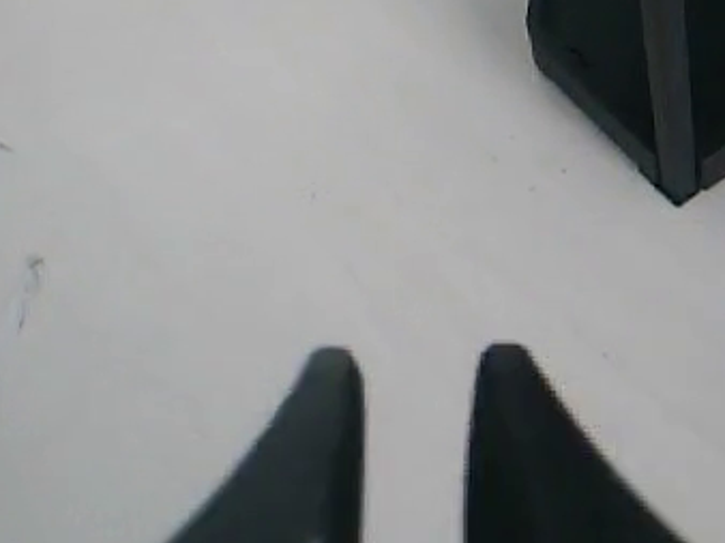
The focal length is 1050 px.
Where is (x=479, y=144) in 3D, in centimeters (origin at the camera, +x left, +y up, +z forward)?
(-5.2, 5.6, 46.6)

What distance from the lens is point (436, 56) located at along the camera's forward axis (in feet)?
1.634

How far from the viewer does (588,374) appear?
40.1cm

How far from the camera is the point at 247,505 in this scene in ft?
0.281

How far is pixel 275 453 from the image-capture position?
9.4 centimetres

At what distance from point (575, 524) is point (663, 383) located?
323mm

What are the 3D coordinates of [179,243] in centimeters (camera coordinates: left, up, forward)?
(8.3, 1.3, 48.9)

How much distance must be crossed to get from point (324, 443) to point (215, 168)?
420mm

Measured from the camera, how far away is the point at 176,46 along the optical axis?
554mm

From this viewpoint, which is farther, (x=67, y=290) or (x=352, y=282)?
(x=67, y=290)

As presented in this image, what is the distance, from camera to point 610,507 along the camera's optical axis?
0.279 feet

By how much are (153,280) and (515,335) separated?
168mm

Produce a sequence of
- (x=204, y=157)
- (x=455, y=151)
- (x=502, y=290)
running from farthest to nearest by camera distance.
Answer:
(x=204, y=157) > (x=455, y=151) > (x=502, y=290)

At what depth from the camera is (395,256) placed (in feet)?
1.481

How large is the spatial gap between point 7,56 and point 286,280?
24.0cm

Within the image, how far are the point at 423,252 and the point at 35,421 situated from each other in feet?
0.583

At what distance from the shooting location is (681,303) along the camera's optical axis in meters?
0.402

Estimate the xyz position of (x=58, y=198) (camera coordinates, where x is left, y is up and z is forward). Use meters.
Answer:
(0.147, 0.036, 0.525)

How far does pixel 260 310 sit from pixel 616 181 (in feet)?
0.526

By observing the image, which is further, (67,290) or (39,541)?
(67,290)

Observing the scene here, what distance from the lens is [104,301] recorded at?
1.593 feet

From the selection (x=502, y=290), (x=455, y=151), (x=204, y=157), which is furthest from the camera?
(x=204, y=157)
